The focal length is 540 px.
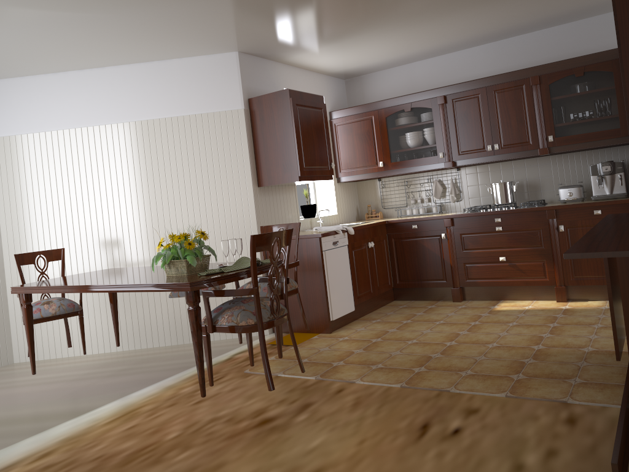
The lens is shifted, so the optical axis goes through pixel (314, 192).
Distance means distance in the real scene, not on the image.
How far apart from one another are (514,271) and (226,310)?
3027 millimetres

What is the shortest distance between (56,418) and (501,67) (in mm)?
4722

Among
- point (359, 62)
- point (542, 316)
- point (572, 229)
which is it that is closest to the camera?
point (542, 316)

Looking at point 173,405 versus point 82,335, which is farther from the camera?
point 82,335

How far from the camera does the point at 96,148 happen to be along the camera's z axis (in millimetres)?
4691

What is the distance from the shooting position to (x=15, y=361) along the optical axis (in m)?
4.66

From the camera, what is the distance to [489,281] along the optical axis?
491 centimetres

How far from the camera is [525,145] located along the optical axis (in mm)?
4806

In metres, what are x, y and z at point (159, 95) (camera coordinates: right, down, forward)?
(-1.34, -0.84, 4.71)

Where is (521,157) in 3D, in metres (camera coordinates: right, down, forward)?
(1.84, -0.31, 4.84)

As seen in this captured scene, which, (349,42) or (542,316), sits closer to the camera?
(542,316)

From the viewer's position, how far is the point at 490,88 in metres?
4.95

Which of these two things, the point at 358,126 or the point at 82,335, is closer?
the point at 82,335

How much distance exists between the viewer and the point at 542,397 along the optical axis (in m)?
2.62

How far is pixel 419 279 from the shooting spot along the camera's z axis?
5273mm

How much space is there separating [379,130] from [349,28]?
4.55 ft

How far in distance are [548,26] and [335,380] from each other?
3.81 m

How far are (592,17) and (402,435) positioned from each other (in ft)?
13.8

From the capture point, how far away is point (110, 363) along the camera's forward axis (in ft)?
14.0

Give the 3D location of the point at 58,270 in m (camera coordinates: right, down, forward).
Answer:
(-2.20, 0.67, 4.67)

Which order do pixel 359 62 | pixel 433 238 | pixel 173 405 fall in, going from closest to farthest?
pixel 173 405 < pixel 433 238 < pixel 359 62

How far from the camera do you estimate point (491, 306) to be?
15.4 ft

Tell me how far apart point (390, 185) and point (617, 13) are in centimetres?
368
